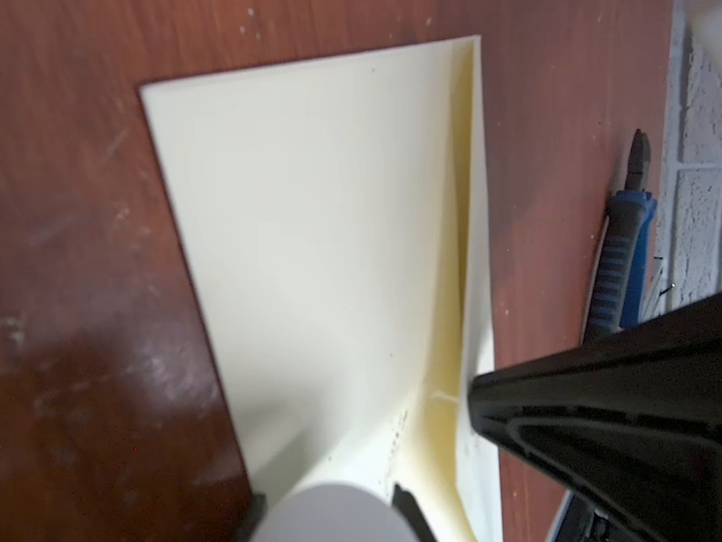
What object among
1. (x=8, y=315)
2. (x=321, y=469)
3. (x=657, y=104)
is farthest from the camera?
(x=657, y=104)

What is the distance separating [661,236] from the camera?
572mm

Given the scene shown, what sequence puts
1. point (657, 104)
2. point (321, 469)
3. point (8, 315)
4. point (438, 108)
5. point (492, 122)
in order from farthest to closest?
point (657, 104) → point (492, 122) → point (438, 108) → point (321, 469) → point (8, 315)

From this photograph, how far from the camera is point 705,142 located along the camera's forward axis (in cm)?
50.5

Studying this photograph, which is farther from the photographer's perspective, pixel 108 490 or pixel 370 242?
pixel 370 242

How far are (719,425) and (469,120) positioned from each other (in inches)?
3.87

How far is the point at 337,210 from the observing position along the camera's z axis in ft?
0.337

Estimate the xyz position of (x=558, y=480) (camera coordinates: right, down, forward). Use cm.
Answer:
(5.7, 5.7, 13.8)

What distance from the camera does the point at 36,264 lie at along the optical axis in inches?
2.31

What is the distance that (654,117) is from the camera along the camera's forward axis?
16.68 inches

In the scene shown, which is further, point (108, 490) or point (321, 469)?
point (321, 469)

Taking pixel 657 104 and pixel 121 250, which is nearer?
pixel 121 250

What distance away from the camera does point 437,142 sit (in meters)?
0.133

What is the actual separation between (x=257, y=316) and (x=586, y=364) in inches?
3.57

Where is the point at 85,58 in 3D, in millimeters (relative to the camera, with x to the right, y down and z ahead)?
(-39, -28, 60)

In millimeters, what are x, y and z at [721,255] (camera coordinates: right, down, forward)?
(409, -18, 543)

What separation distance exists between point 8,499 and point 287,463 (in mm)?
53

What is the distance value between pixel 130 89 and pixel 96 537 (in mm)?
66

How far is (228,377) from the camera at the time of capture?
0.086m

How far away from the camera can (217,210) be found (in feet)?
0.260

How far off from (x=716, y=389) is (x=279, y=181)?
0.100m

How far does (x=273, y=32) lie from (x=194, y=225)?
38 mm

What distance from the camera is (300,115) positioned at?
9.1 cm
